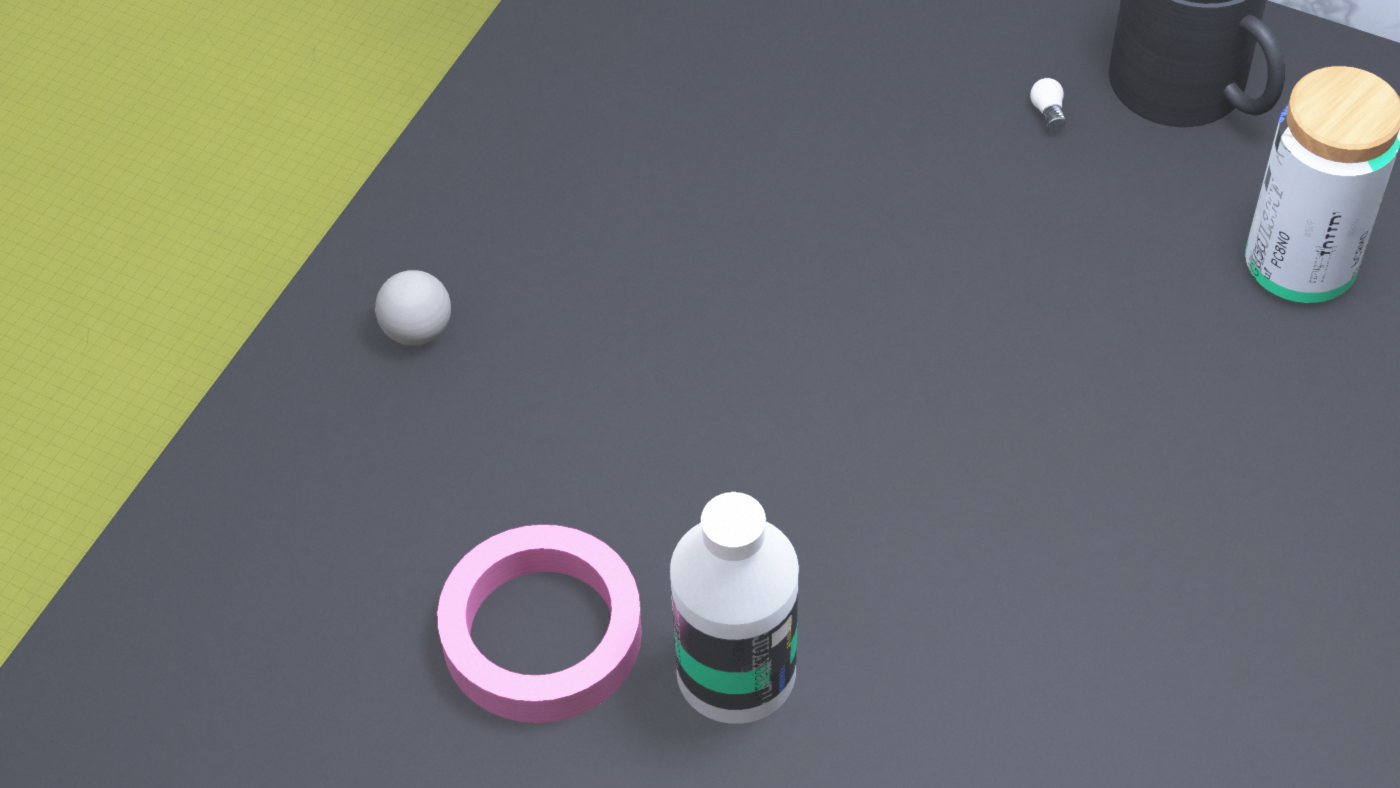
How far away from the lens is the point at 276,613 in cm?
126.7

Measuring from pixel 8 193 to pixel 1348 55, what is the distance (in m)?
1.38

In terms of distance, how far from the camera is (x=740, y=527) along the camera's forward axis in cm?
111.9

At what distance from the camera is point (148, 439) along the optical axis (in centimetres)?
216.7

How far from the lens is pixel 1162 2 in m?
1.38

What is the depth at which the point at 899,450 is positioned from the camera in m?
1.32

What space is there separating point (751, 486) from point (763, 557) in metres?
0.17

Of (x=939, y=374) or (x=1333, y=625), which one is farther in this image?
(x=939, y=374)

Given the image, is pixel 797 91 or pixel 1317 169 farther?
pixel 797 91

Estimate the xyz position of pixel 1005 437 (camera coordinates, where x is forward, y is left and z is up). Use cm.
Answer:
(132.2, -16.9, -2.4)

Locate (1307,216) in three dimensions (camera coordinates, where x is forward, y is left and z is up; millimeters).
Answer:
(1306, -332, 97)

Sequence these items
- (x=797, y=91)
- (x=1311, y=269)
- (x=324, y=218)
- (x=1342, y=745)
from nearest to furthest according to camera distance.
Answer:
(x=1342, y=745)
(x=1311, y=269)
(x=797, y=91)
(x=324, y=218)

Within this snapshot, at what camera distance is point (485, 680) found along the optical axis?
121.4 cm

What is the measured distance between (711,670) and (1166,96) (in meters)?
0.49

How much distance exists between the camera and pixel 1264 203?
133.4 cm

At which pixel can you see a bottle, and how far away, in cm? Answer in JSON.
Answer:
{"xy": [735, 612], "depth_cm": 113.8}

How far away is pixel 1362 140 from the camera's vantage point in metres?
1.26

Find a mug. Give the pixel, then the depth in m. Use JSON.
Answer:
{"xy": [1192, 59], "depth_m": 1.402}

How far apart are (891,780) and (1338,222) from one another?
396 mm
